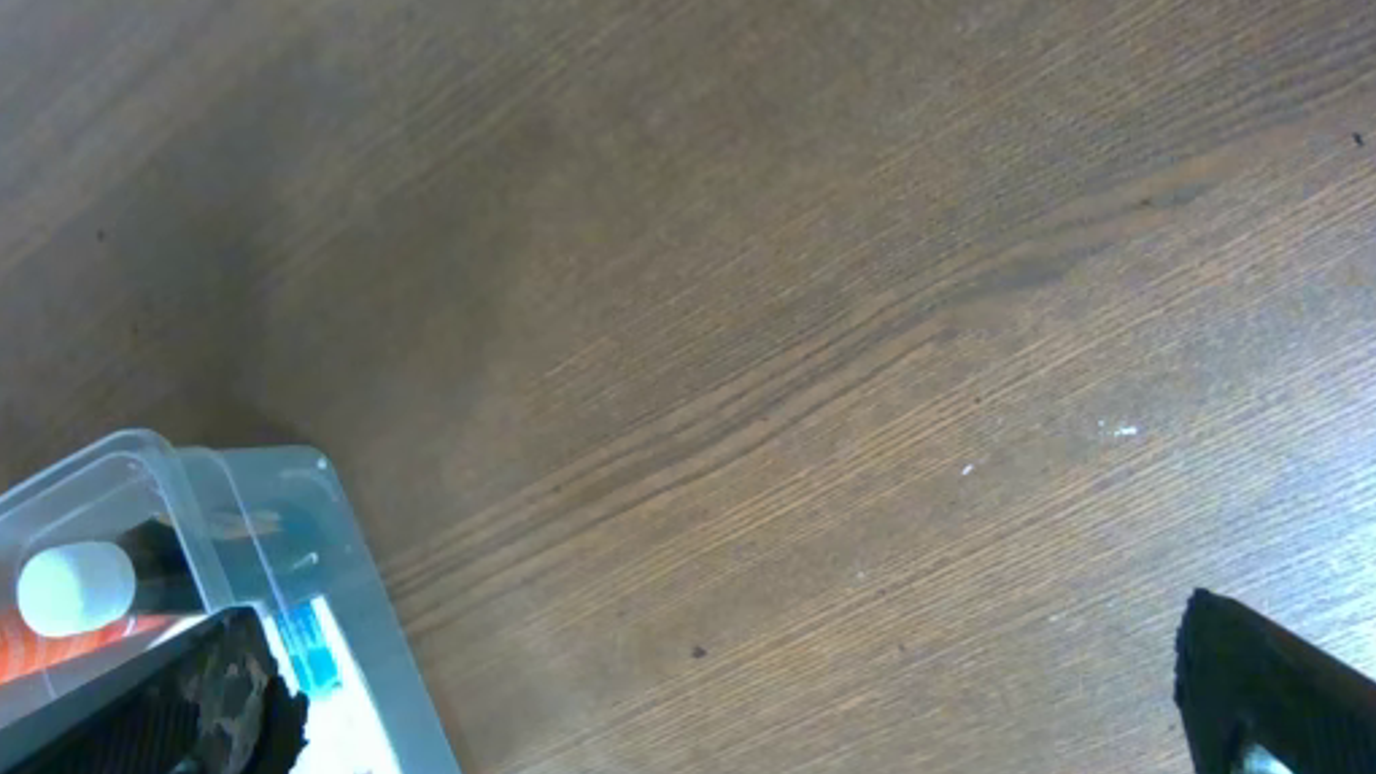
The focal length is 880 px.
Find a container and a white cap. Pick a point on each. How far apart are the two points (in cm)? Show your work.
Container: at (252, 502), depth ≈ 33.7 cm
White cap: at (79, 578), depth ≈ 29.5 cm
Offset across the image ≈ 4.3 cm
Depth offset = 33.7 − 29.5 = 4.2 cm
Total distance = √(offset across the image² + depth offset²) = √(4.3² + 4.2²) = 6.0 cm
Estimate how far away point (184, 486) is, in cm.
30.5
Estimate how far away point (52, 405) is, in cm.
44.5
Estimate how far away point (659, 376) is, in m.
0.36
